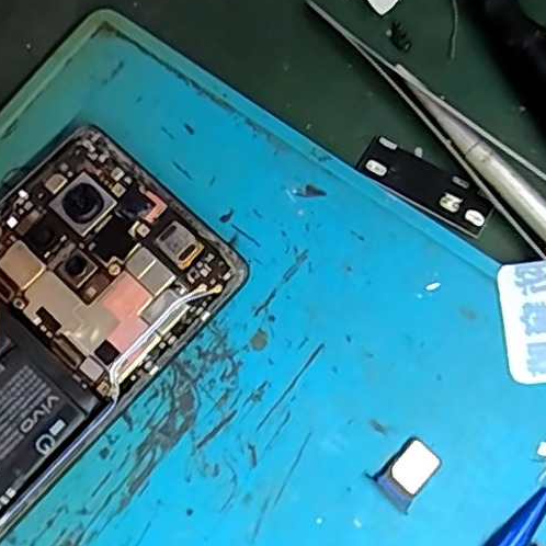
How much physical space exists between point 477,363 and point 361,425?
0.040m

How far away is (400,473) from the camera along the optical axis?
0.190 metres

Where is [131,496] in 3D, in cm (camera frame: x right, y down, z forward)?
(-4.1, 6.5, 18.8)

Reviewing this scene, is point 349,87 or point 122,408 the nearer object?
point 122,408

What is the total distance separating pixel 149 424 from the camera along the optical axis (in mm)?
193

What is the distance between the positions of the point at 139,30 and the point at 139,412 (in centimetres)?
12.9

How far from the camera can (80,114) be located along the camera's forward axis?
212 millimetres

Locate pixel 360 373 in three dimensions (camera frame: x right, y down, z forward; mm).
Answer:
(26, 30, 198)

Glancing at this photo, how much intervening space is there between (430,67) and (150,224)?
0.109 m

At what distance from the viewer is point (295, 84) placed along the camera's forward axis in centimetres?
22.2

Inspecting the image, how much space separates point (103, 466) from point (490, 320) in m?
0.125

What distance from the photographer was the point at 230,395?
19.6cm

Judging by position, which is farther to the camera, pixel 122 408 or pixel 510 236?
pixel 510 236

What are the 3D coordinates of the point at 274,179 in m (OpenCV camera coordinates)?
(0.000, -0.031, 0.211)

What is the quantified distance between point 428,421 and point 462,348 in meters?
0.025

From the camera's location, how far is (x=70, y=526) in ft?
0.607

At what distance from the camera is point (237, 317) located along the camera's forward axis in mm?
200

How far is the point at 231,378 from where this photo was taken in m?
0.197

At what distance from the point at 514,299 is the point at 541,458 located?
0.047 m

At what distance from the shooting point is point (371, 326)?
0.200m

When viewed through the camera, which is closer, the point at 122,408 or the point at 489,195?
the point at 122,408
